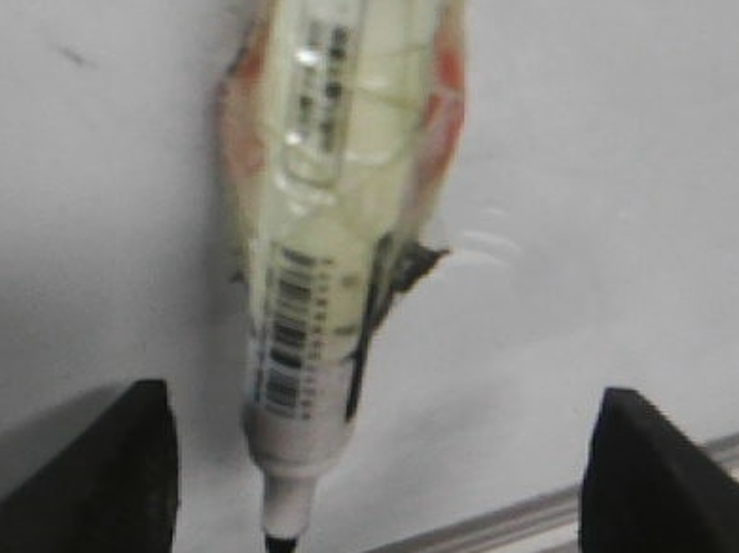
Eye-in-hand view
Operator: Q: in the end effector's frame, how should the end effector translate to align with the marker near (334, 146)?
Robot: Left: 0.5 cm, up: 4.2 cm
